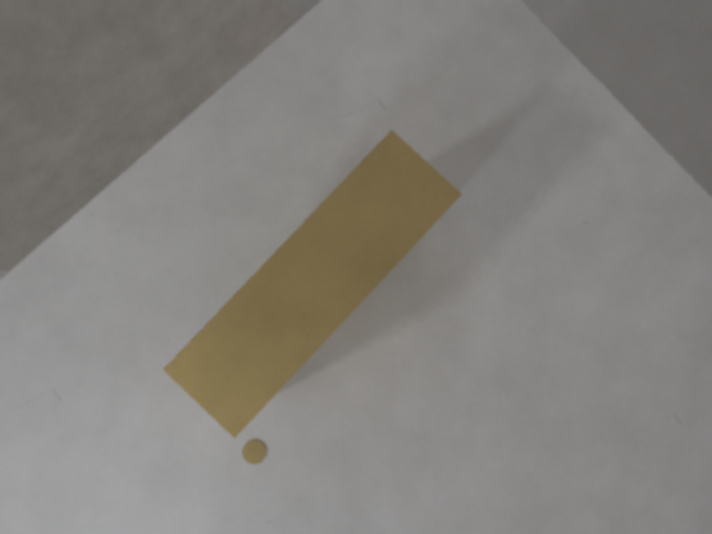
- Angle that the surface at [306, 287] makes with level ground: 0°
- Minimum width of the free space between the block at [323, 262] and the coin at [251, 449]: 1.6 inches
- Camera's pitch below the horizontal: 85°
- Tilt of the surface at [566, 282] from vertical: 90°
